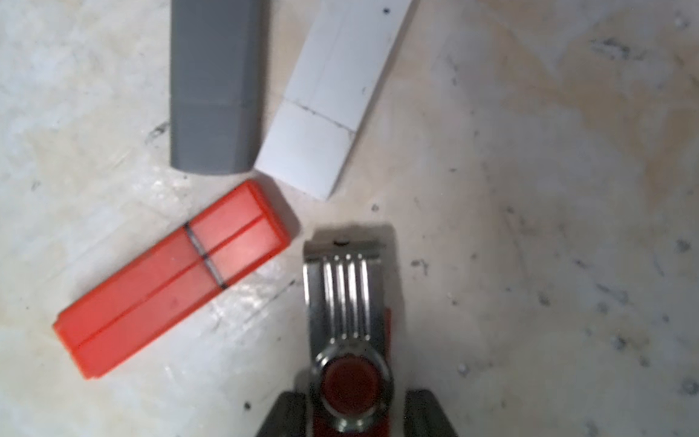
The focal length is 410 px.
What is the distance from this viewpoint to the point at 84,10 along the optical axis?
0.09 m

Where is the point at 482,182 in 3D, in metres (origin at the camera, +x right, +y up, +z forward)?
(0.029, 0.008, 0.092)

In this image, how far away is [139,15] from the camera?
86 mm

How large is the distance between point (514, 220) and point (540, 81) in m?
0.03

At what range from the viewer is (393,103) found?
0.292 feet

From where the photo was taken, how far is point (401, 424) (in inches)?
3.89

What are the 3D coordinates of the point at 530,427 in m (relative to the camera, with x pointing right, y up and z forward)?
(0.041, -0.044, 0.099)

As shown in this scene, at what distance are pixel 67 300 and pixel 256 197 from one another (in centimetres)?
5.2

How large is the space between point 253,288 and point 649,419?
9.4cm

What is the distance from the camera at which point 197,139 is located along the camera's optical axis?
83mm

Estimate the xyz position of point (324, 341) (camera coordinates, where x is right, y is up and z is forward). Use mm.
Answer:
(-5, -24, 87)

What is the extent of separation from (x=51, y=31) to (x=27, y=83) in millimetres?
12

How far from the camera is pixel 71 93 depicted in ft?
0.29

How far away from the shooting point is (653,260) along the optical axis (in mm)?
94

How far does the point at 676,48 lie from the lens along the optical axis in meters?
0.09

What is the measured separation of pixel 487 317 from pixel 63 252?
0.10 meters

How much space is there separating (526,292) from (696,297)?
0.123 ft

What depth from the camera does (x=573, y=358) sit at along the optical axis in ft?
0.32
